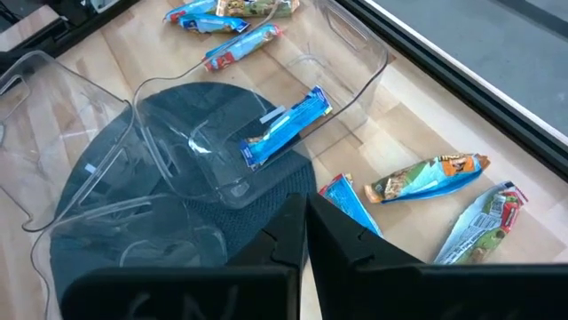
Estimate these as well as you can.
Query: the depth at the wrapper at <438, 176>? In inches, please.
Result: 12.2in
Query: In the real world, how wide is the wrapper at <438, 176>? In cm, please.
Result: 4.0cm
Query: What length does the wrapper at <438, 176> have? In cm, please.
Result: 12.9cm
